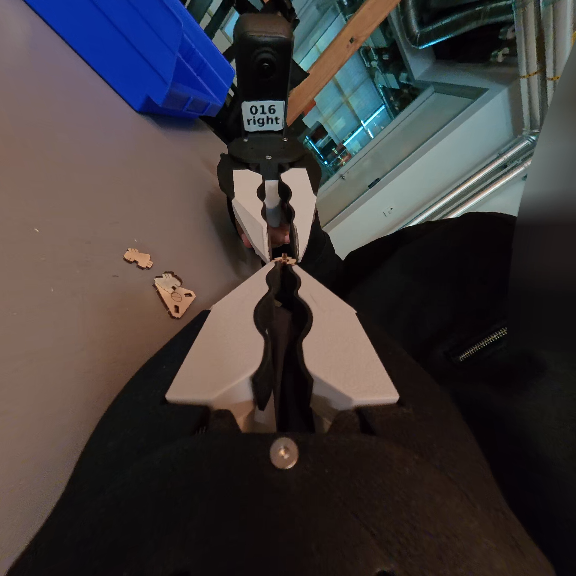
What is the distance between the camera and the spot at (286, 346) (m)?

0.237

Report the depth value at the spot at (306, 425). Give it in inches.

7.0

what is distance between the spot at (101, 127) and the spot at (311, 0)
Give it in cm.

652.7

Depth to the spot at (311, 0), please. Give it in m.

4.338

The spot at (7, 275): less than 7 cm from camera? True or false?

false

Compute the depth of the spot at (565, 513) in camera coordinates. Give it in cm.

15.2

